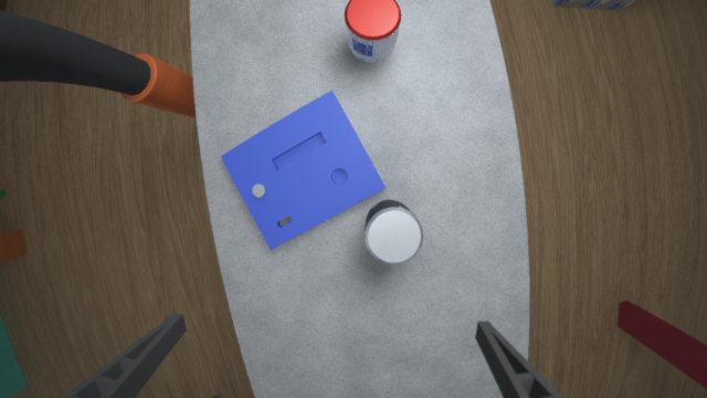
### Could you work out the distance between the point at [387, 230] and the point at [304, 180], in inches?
Around 6.4 inches

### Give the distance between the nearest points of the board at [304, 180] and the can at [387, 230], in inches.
Around 0.6 inches

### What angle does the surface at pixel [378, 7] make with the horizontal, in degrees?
Around 0 degrees

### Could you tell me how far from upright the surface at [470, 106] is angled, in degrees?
Around 90 degrees

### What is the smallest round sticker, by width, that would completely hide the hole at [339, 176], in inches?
Around 1.0 inches

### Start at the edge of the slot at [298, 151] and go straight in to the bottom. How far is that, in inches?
Around 0.4 inches

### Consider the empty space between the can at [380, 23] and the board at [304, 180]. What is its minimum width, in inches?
Around 2.6 inches

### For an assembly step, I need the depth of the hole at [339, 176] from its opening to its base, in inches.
Around 0.4 inches

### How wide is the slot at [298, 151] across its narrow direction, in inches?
Around 0.7 inches

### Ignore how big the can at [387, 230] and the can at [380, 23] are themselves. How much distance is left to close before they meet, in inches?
Around 8.4 inches

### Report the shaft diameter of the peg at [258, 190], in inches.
Around 0.8 inches

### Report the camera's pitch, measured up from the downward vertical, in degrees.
Around 6 degrees

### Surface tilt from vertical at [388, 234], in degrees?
Around 90 degrees

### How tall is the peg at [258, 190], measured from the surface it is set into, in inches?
Around 0.3 inches

